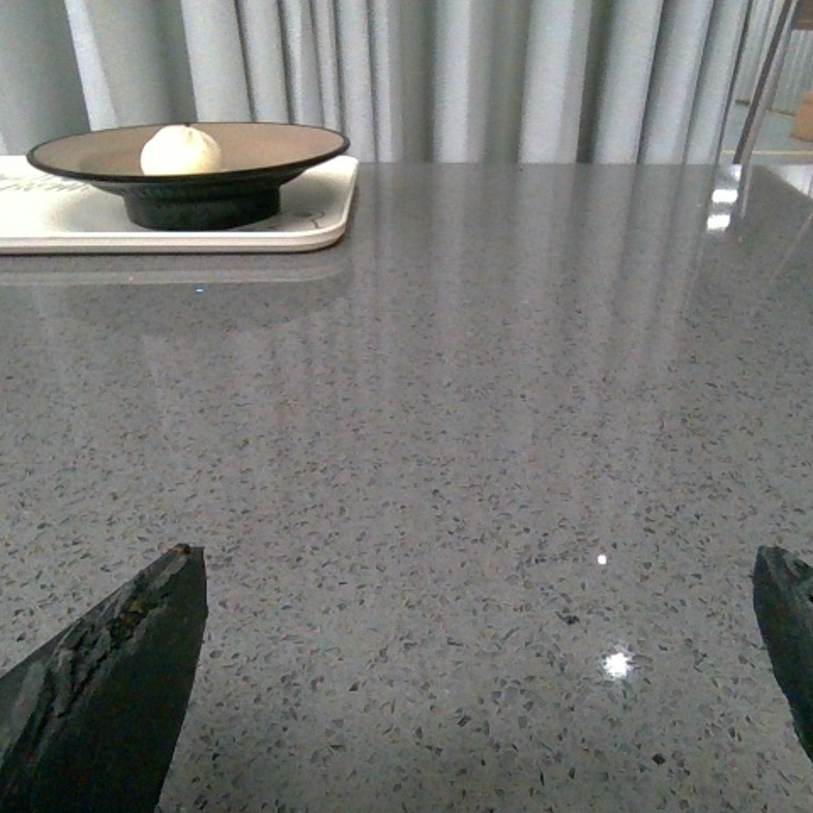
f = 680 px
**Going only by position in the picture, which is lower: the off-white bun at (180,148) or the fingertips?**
the fingertips

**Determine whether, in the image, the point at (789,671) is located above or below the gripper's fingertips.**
below

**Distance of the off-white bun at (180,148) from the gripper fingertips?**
44 centimetres

